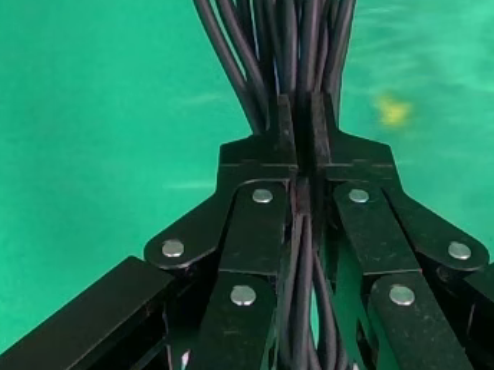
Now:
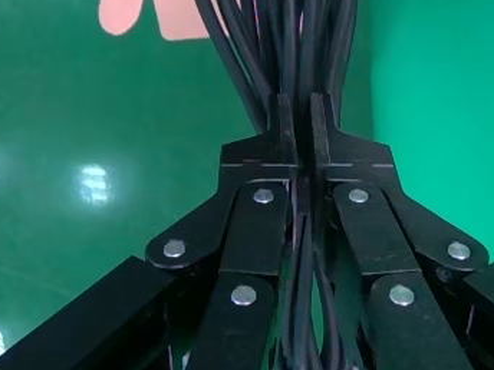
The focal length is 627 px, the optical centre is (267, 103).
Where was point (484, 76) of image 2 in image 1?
out of view
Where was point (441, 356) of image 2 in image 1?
on the gripper
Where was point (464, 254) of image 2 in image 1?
on the gripper
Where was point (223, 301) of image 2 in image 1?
on the gripper
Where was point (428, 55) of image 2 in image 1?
out of view
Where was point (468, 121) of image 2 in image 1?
out of view
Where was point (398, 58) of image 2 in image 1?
out of view
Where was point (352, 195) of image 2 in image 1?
on the gripper
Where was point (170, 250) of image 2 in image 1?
on the gripper
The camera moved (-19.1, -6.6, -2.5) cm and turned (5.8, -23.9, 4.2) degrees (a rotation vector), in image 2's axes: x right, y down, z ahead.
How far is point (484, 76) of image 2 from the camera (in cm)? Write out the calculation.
Match in image 1: out of view, so can't triangulate
Estimated depth: about 38.4 cm
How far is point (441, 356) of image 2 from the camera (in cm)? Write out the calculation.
Match in image 1: it moves with the camera, so can't triangulate
Estimated depth: about 8.2 cm
